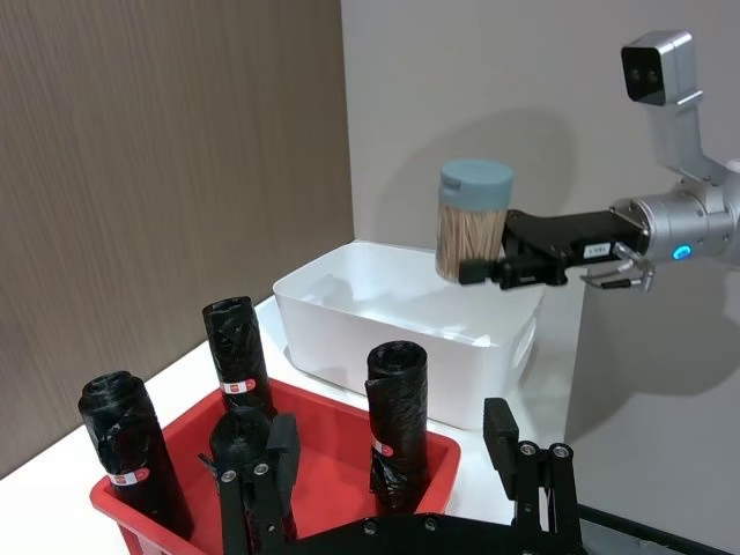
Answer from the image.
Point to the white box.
<405, 313>
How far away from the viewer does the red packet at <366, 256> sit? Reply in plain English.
I don't see a red packet.
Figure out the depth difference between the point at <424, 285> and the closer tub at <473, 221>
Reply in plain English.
The point at <424, 285> is farther by 35.3 cm.
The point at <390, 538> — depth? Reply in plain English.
I'd estimate 13.2 cm.
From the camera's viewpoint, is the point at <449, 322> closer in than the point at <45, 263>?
no
